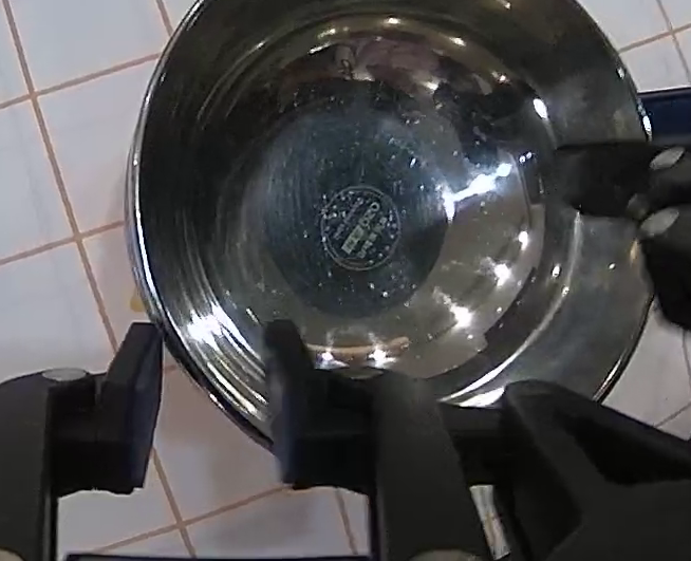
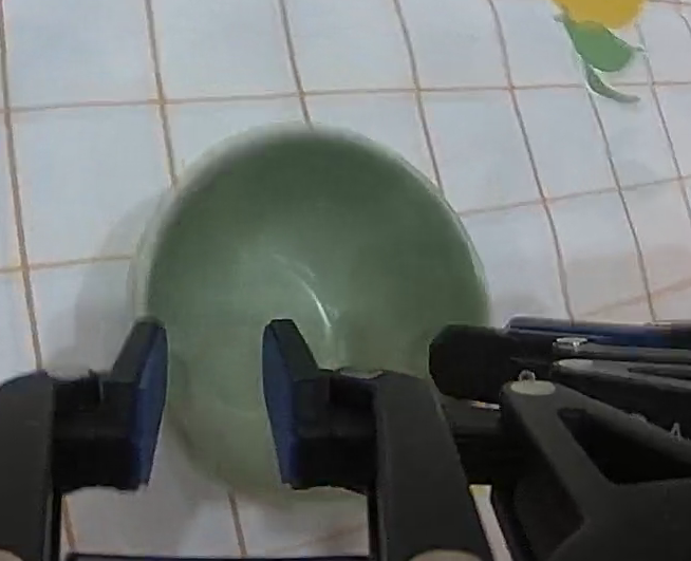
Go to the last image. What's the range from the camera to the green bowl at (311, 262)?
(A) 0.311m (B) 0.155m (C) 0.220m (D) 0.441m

(C) 0.220m

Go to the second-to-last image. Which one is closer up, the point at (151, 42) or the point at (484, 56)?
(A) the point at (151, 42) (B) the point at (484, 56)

(B) the point at (484, 56)

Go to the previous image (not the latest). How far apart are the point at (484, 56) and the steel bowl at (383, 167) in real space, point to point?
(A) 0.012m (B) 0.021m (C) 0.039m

(C) 0.039m

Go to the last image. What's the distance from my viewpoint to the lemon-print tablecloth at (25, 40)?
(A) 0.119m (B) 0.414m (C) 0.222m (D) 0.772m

(C) 0.222m

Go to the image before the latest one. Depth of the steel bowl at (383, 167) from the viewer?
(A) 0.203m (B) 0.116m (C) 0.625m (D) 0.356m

(A) 0.203m

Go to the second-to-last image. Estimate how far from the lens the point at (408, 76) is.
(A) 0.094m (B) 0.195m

(B) 0.195m

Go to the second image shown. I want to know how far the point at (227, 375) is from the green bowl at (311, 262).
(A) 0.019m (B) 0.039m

(B) 0.039m

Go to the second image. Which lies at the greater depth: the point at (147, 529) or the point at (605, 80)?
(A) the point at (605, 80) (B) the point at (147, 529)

(A) the point at (605, 80)

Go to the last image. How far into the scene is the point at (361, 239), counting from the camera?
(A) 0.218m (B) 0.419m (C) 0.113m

(A) 0.218m

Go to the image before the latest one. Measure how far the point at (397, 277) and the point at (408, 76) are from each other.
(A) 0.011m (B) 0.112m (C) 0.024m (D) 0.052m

(D) 0.052m

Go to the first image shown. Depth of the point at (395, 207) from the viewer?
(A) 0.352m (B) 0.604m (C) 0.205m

(C) 0.205m

